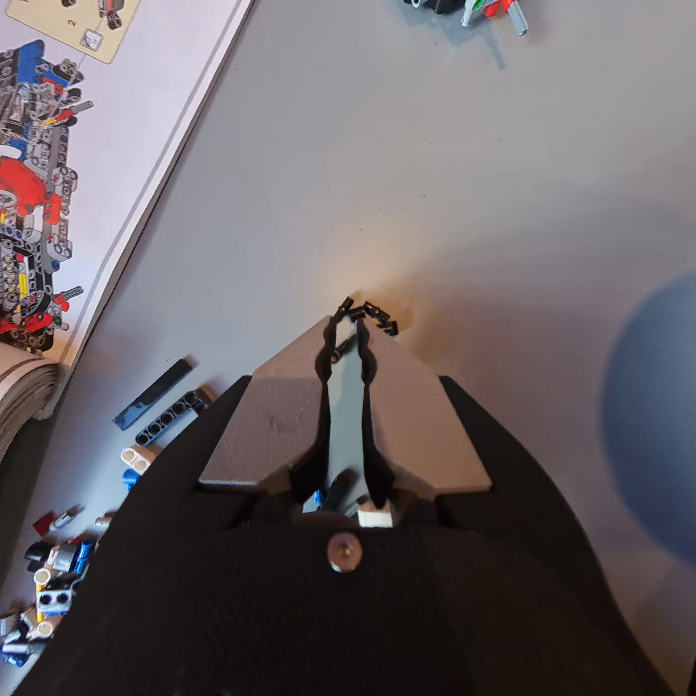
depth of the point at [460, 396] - 88 mm
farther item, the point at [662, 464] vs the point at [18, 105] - the point at [662, 464]
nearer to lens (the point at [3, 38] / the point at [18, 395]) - the point at [18, 395]
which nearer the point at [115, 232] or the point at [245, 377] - the point at [245, 377]
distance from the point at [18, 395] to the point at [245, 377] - 120 mm
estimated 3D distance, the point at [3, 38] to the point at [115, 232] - 115 mm
